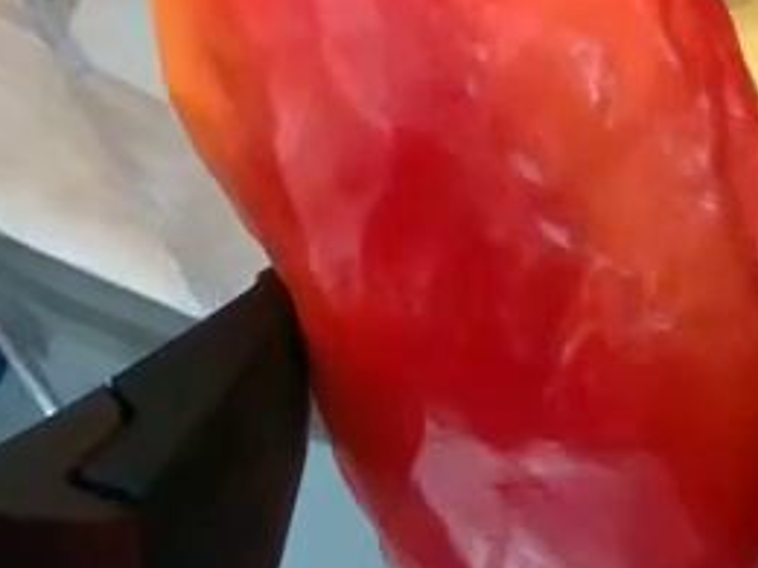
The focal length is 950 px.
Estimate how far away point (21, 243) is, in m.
0.247
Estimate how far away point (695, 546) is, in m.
0.089
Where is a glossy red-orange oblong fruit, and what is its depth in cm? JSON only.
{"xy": [491, 147], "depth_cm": 8.2}
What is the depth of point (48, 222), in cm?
24.6
